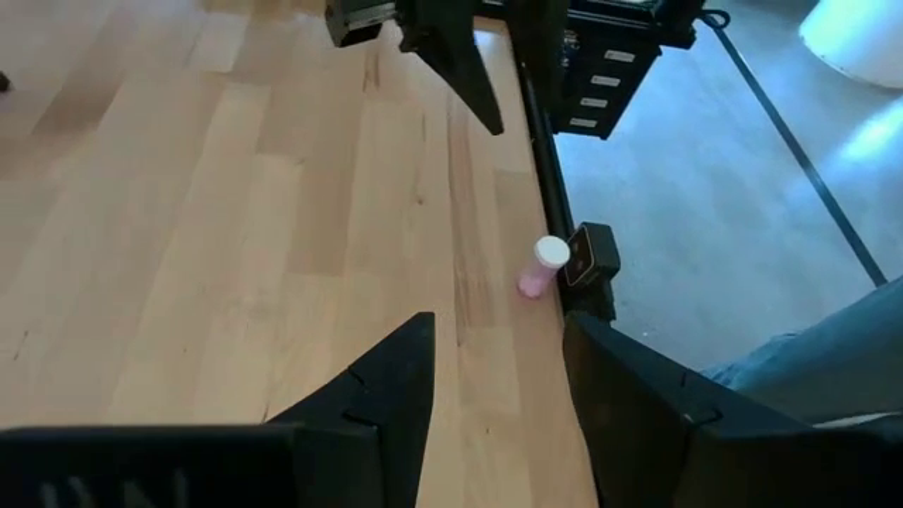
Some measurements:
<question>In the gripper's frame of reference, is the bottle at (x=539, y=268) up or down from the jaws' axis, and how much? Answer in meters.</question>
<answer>0.078 m down.</answer>
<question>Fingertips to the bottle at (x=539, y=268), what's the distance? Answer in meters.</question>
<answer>0.264 m.</answer>
